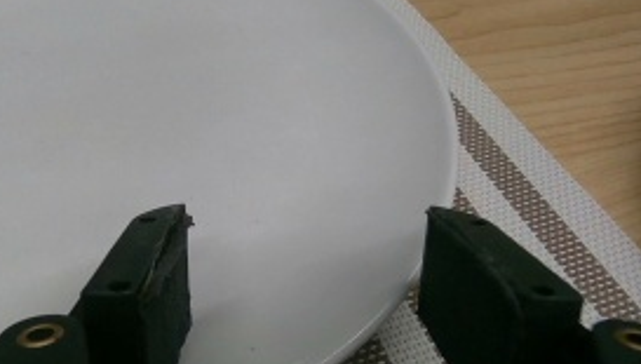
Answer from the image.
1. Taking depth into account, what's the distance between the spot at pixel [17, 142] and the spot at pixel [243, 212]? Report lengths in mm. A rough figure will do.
68 millimeters.
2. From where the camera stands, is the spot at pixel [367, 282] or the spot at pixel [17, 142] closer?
The spot at pixel [367, 282].
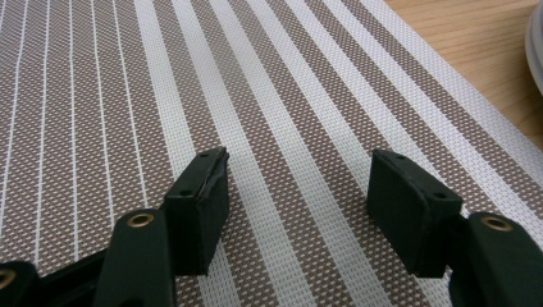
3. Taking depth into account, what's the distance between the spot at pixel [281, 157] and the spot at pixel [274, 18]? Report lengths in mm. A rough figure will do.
98 millimeters.
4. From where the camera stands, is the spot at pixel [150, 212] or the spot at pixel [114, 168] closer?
The spot at pixel [150, 212].
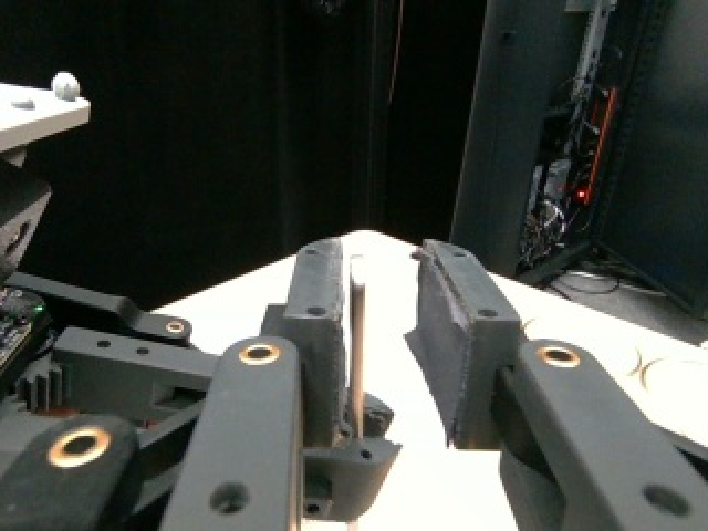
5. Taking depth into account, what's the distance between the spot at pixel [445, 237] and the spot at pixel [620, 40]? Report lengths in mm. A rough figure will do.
941 millimeters.
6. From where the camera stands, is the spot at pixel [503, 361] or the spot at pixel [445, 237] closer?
The spot at pixel [503, 361].
